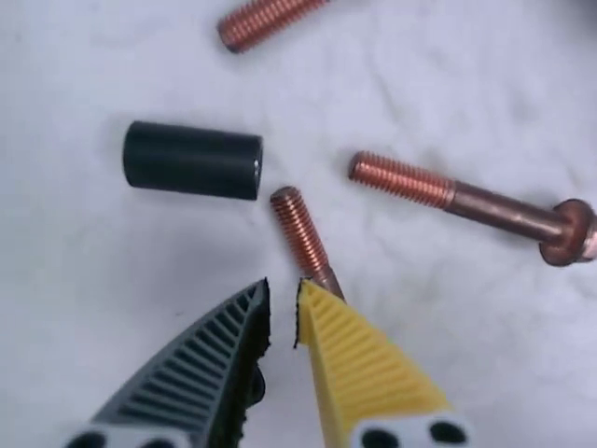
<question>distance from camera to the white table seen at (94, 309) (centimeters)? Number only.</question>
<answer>14.8</answer>
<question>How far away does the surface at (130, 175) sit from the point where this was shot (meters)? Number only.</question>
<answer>0.113</answer>
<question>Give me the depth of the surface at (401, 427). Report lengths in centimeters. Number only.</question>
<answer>7.5</answer>
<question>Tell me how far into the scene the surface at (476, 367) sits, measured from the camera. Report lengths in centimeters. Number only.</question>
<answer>15.9</answer>
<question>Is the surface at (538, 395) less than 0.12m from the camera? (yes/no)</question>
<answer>No.</answer>
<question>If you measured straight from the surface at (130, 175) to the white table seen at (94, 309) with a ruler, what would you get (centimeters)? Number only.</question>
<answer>6.1</answer>
